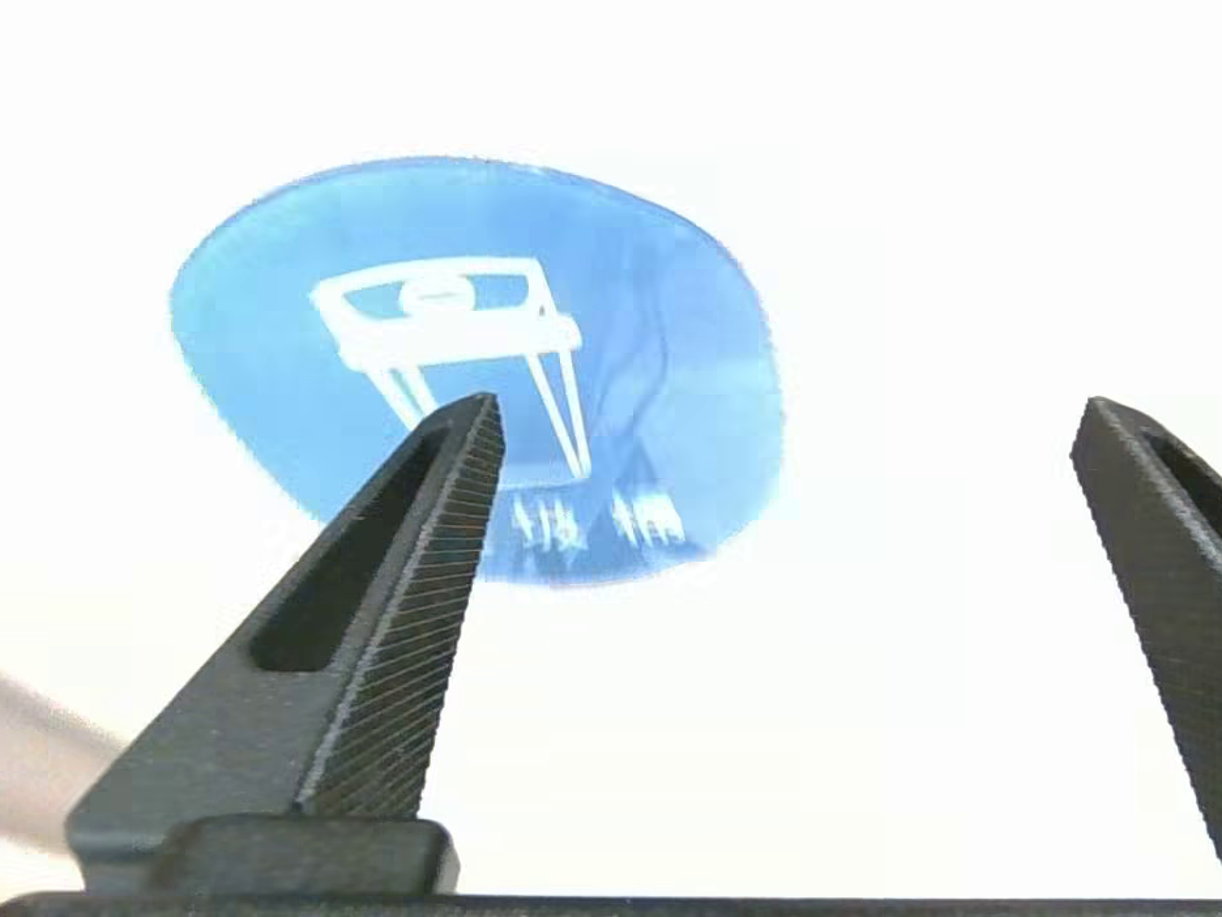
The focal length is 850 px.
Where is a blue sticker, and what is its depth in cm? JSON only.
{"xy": [423, 281], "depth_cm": 13.4}
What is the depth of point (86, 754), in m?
0.29
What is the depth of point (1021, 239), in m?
0.13
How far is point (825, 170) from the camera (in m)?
0.12
